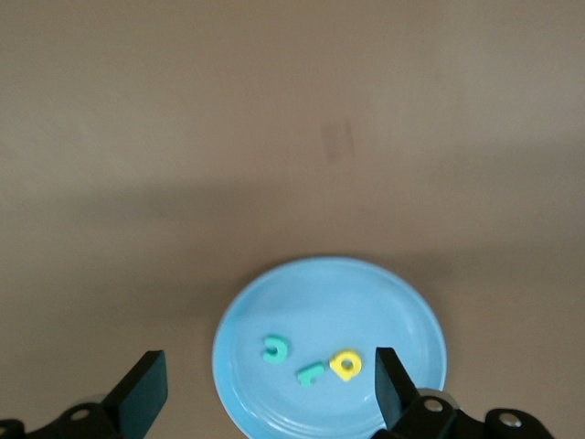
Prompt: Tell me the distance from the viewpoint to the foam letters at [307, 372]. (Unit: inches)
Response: 12.8

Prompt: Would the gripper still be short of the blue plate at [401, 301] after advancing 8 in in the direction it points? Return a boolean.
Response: false

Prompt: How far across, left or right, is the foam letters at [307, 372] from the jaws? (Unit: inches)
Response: 0.8 to the right

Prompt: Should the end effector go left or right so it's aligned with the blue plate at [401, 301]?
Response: right

